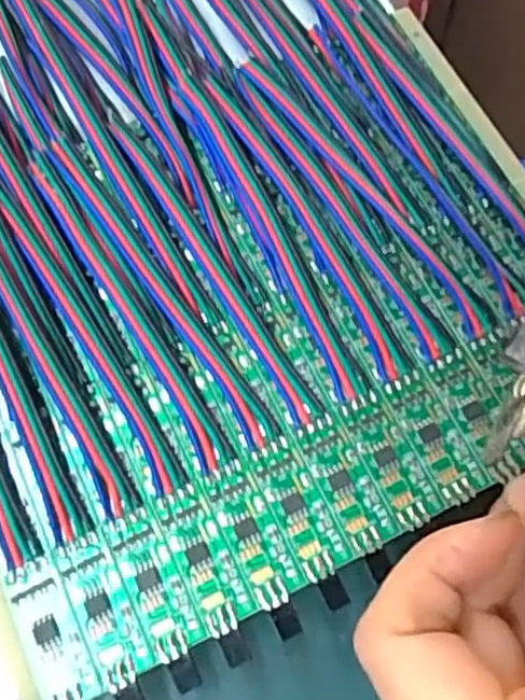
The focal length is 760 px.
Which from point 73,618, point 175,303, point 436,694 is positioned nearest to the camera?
point 436,694

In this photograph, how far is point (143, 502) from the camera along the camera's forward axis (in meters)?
0.179

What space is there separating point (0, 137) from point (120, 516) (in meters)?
0.107

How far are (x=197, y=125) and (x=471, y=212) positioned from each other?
7.7cm

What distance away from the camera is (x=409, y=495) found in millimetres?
177

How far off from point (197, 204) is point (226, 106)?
0.028 meters

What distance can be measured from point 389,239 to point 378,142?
0.030m

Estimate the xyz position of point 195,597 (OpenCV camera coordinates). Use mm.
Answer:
(-15, 55, 172)

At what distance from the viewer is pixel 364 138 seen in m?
0.208

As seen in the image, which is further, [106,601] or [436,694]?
[106,601]

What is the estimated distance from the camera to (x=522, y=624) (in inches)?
6.95

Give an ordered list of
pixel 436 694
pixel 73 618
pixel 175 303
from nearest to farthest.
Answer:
pixel 436 694, pixel 73 618, pixel 175 303

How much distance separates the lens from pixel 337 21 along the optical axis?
213mm

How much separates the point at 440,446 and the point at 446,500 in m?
0.013

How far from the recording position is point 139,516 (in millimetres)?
178

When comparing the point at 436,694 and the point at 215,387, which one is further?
the point at 215,387

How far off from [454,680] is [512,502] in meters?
0.044

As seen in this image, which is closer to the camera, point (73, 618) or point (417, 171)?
point (73, 618)

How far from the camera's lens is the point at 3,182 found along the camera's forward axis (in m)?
0.202

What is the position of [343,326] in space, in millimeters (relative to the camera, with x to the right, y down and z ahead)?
(20, -6, 191)

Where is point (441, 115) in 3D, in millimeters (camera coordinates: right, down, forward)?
(50, -66, 211)

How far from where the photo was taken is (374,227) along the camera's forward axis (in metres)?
0.199

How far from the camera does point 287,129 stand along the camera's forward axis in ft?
0.670
